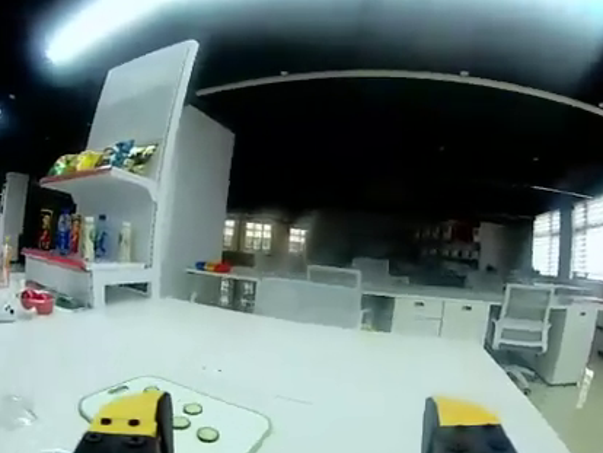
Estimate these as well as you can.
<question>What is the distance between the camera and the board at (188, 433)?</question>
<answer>That's 34.0 cm.</answer>
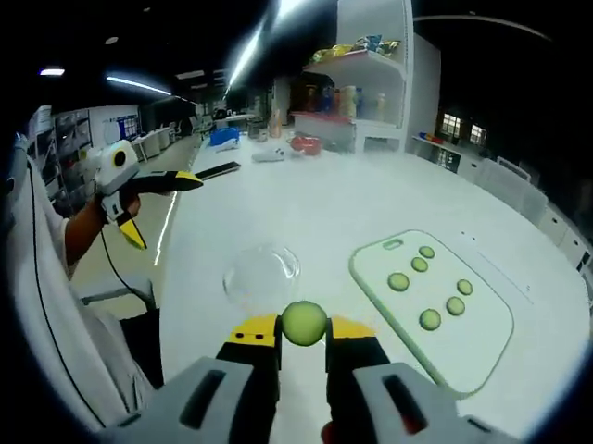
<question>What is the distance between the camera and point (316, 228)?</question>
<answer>That's 35.5 cm.</answer>
